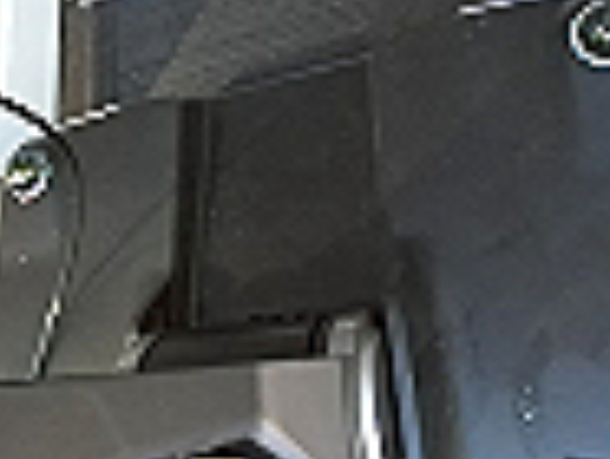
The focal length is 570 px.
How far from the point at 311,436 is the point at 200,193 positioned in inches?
12.18

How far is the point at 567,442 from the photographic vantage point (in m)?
0.364

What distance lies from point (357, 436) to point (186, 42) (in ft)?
2.390

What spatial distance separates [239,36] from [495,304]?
0.610 meters

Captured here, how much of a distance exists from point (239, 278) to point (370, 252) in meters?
0.118

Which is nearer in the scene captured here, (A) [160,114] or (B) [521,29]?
(B) [521,29]

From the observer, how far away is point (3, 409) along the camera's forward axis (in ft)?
0.442

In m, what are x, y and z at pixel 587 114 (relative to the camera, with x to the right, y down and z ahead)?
(0.199, -0.082, 0.414)

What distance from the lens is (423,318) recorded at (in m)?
0.413

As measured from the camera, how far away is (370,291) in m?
0.459

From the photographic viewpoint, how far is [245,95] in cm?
58.0

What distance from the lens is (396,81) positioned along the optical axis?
476 millimetres

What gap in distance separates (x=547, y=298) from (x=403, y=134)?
0.162 meters

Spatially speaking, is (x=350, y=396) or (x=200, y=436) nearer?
(x=200, y=436)

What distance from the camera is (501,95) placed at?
441 mm

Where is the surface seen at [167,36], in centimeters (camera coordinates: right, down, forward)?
(-22.2, -31.2, 90.0)

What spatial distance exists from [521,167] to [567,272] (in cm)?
8.1

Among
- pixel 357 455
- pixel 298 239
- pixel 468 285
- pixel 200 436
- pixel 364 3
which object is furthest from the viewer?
pixel 364 3

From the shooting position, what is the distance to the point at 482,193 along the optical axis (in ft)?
1.392

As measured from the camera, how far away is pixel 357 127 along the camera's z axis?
518 millimetres

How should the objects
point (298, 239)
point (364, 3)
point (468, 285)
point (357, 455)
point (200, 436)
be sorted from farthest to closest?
point (364, 3)
point (298, 239)
point (468, 285)
point (357, 455)
point (200, 436)

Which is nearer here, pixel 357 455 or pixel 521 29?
pixel 357 455

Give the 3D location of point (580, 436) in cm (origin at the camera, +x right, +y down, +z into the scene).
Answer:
(16.7, 12.6, 36.2)
